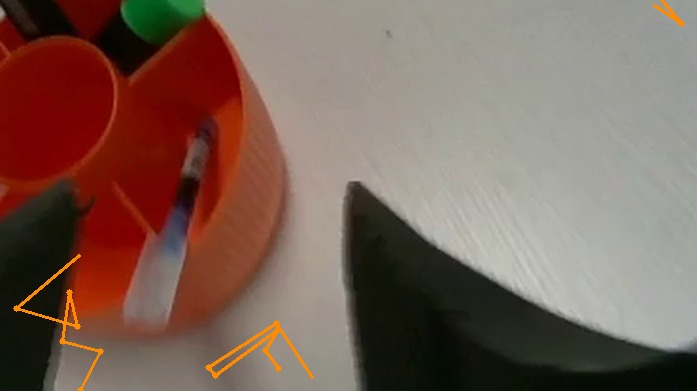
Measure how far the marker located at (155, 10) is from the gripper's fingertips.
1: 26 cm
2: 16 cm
2
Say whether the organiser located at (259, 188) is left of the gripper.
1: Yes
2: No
2
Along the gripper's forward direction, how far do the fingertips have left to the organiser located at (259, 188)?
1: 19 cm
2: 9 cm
2
